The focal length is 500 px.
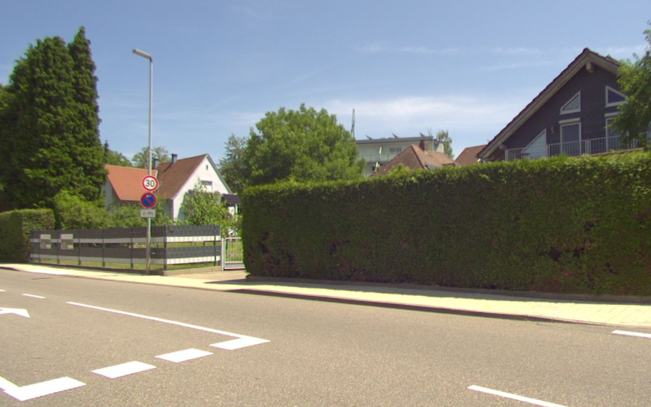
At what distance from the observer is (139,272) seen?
65.1 ft

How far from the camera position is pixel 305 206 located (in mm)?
13731

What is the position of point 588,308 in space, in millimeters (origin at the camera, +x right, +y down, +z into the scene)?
(4784, 1845, 8603)

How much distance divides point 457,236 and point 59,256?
2199 centimetres

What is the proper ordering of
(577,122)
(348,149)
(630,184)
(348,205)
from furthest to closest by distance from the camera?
(348,149)
(577,122)
(348,205)
(630,184)

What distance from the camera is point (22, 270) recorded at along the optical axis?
24902 millimetres

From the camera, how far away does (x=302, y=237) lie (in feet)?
44.9

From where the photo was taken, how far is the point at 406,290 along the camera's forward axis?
1128 cm

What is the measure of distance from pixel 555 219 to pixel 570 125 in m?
14.8

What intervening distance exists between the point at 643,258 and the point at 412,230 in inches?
185

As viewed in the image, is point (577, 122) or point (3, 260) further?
point (3, 260)

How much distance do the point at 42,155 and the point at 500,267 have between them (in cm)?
3055

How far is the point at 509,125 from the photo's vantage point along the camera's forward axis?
75.4 ft

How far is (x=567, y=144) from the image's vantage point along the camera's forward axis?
22010 mm

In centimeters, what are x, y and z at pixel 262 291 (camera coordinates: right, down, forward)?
(-152, 212, 1245)

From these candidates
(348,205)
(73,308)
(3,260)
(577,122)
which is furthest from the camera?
(3,260)

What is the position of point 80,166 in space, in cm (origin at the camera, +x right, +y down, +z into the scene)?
(-1541, -225, 3362)

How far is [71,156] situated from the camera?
32.9 metres

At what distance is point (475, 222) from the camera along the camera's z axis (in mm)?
10216

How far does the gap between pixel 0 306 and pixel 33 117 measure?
24719 mm

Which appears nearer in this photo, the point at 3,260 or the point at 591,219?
the point at 591,219

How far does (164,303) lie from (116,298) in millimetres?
1988
